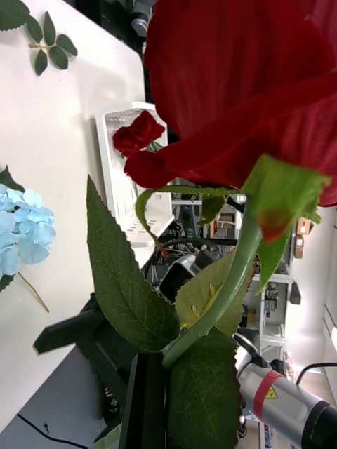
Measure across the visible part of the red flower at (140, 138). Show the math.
True size ~ 7.2 cm
Edges: (130, 125), (146, 146)
Size in the image = sqrt((146 - 130)**2 + (146 - 125)**2) = 26 px
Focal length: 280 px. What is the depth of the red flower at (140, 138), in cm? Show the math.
Depth = focal length * true size / size in the image = 280 * 7.2 / 26 = 77.5 cm
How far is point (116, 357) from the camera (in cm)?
24.0
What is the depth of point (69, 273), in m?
0.61
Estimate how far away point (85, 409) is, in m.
2.02
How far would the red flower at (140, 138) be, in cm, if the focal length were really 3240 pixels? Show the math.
Depth = focal length * true size / size in the image = 3240 * 7.2 / 26 = 897.2 cm
